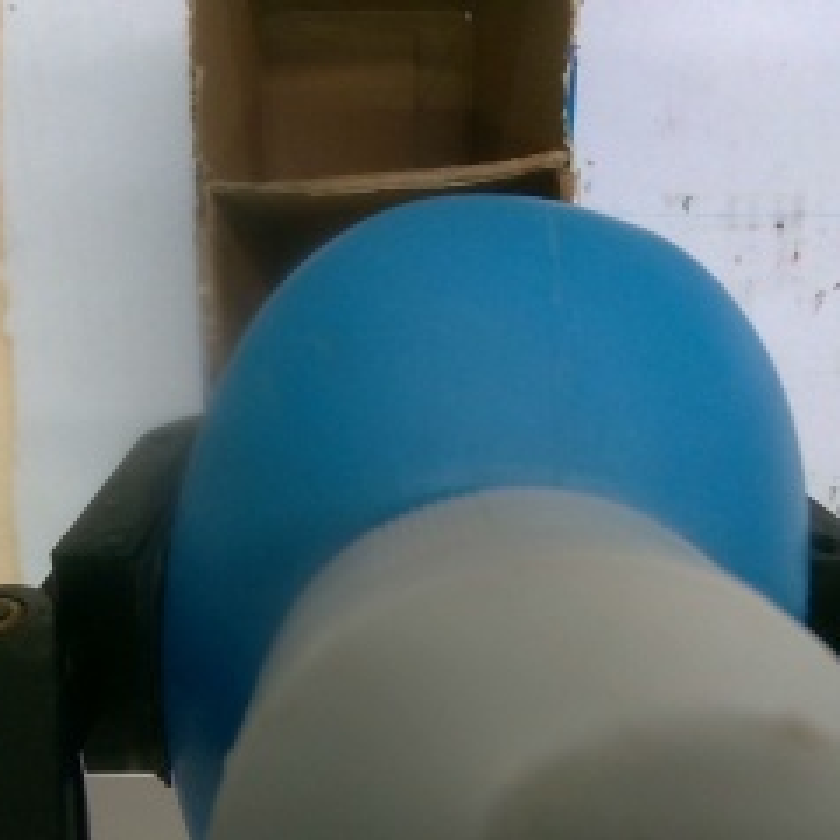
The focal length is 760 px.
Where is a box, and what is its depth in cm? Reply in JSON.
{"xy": [376, 103], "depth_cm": 34.9}
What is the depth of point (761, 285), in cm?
36.8
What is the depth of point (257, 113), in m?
0.332
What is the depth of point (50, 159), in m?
0.368
